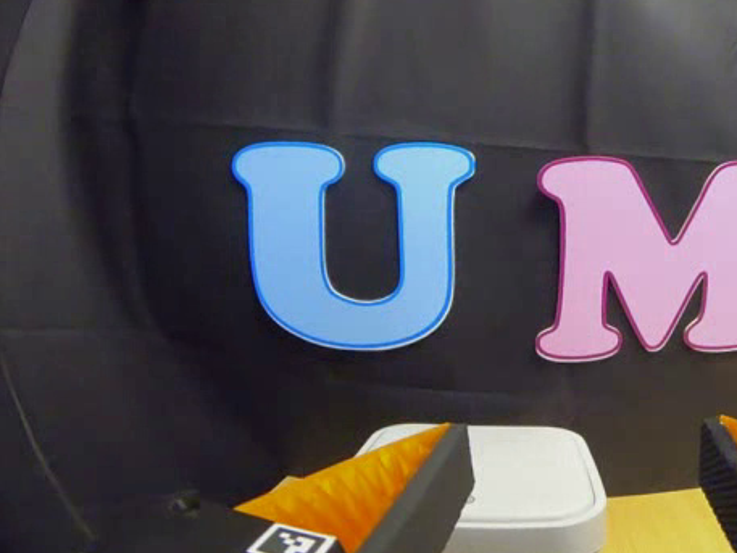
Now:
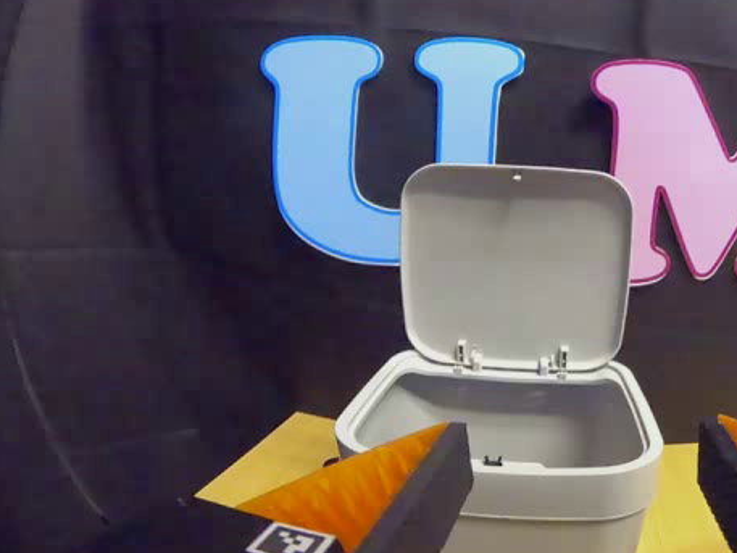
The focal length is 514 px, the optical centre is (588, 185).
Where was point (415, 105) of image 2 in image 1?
[377, 207]
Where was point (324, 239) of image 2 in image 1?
[304, 328]
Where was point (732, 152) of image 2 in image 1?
[674, 235]
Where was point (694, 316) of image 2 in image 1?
[647, 387]
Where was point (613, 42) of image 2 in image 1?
[557, 140]
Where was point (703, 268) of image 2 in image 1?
[654, 341]
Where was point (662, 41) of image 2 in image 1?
[602, 136]
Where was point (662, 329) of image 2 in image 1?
[616, 401]
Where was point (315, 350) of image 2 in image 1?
[302, 427]
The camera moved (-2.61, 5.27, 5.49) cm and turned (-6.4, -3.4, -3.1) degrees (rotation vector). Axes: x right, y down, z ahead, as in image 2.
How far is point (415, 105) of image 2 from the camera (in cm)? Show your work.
Same point in image 1: (377, 207)
Lens distortion: too large to triangulate
Depth ≈ 58.0 cm
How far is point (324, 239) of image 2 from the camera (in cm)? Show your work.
Same point in image 1: (304, 328)
Lens distortion: too large to triangulate
Depth ≈ 58.8 cm
